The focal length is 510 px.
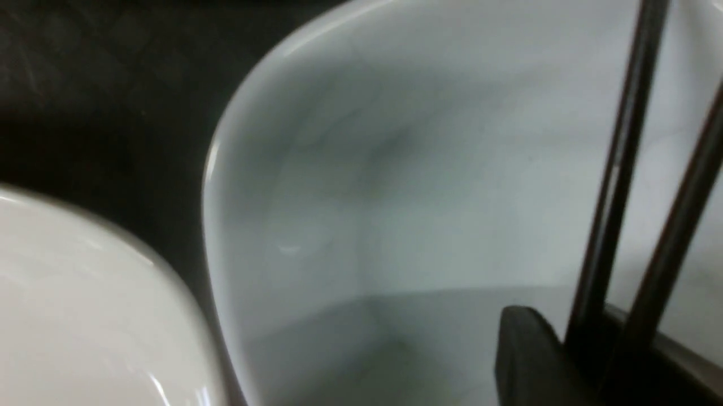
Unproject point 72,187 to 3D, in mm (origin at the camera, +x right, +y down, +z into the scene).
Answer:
(-69, -6, 119)

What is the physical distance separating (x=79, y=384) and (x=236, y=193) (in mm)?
69

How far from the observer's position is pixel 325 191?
12.3 centimetres

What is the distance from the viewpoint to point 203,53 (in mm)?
111

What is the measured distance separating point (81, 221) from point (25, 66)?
0.117ft

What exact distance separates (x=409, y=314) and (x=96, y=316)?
79 mm

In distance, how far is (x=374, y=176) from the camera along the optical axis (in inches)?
4.82

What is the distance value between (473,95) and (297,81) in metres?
0.040

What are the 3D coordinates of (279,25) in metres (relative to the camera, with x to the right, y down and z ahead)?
(-0.020, -0.040, 0.110)

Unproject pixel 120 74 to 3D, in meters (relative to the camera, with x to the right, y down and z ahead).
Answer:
(-0.054, -0.030, 0.111)

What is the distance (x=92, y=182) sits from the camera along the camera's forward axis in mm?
119

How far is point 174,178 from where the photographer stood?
12.0 centimetres

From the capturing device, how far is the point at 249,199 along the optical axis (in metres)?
0.122

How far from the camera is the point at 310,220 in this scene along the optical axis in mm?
125

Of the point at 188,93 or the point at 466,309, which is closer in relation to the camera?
the point at 188,93

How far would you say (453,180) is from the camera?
124 mm

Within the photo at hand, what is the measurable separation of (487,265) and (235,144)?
6.9cm

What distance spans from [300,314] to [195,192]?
4.1cm

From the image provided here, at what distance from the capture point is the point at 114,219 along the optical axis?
4.82 inches
